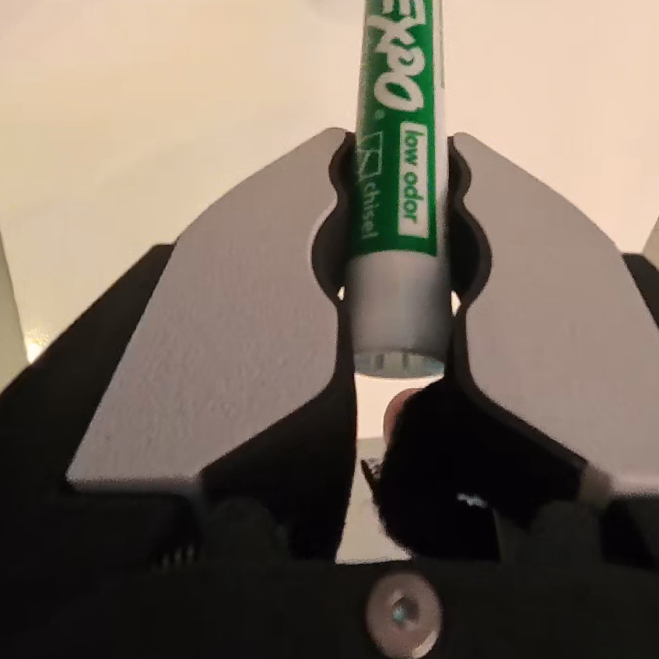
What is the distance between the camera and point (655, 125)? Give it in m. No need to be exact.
0.20
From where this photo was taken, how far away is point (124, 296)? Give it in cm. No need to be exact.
9
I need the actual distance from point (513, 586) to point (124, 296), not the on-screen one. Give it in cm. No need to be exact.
6
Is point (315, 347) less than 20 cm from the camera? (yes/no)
yes
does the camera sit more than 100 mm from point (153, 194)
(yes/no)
yes
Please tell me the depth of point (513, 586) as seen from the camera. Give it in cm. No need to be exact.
6
